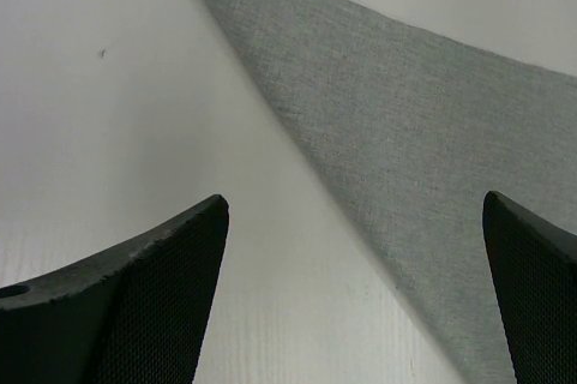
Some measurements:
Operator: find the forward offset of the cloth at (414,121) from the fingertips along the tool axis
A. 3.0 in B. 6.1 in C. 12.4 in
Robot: B
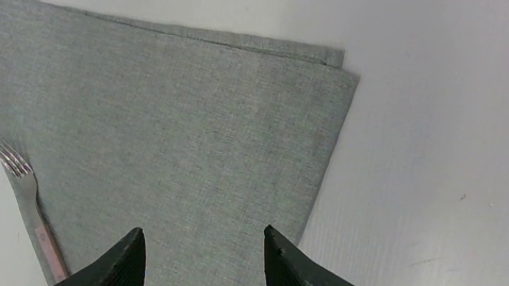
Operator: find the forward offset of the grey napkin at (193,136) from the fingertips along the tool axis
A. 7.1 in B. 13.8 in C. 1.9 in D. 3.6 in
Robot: A
